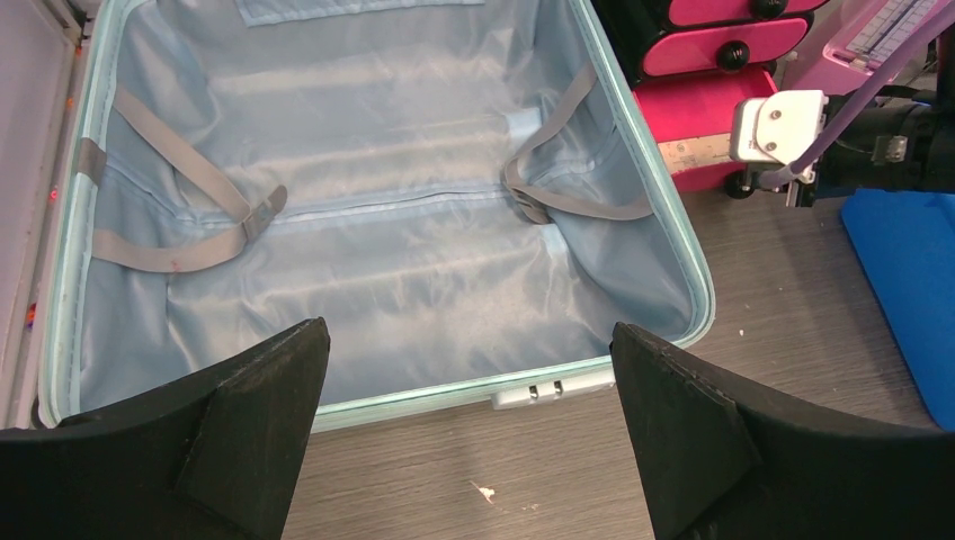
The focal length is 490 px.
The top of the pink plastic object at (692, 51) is 11.2 cm above the floor.
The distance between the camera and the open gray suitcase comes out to 47.9 cm.
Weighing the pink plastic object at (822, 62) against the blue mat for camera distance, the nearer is the blue mat.
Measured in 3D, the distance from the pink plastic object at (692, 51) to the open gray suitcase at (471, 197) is 25.8 cm.
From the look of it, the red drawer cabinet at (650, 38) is 45.1 cm from the camera.
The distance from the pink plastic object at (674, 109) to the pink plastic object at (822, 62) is 17.6 cm.
